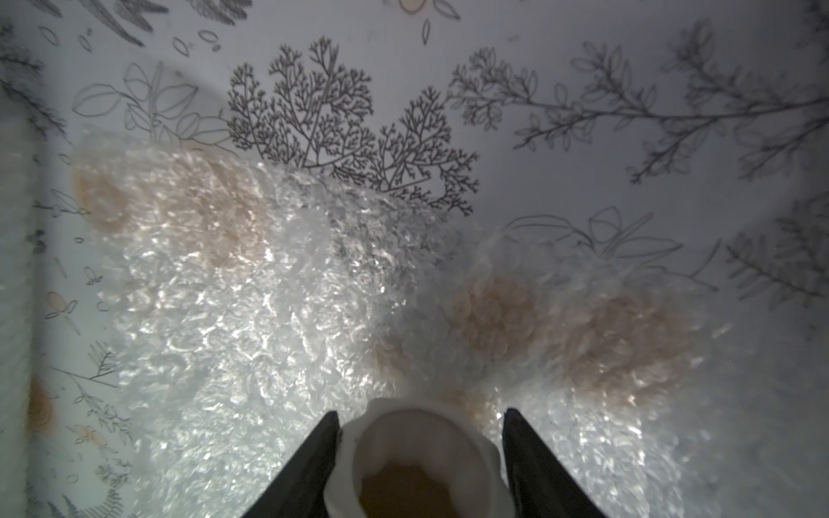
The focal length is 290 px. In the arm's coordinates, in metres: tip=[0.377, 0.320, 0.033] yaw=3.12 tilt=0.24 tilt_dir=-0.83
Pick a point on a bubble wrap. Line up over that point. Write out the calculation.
Bubble wrap: pixel (298, 295)
Spot straight below the gripper: (427, 389)
Gap right in the image ≈ -0.048 m
Gap up in the image ≈ 0.034 m
Image right, in the arm's axes = (cos(yaw), sin(yaw)) = (cos(3.12), sin(3.12)) = (-1.000, 0.022)
Image up, in the arm's axes = (-sin(yaw), cos(yaw)) = (-0.022, -1.000)
Move = gap right · image right + gap up · image up = -0.048 · (-1.000, 0.022) + 0.034 · (-0.022, -1.000) = (0.047, -0.035) m
Goal = tip + move = (0.377, 0.320) + (0.047, -0.035) = (0.424, 0.285) m
Length of the move = √(0.047² + (-0.035)²) = 0.059 m
Lined up already (within 0.02 m)? 0.059 ≥ 0.02, so no
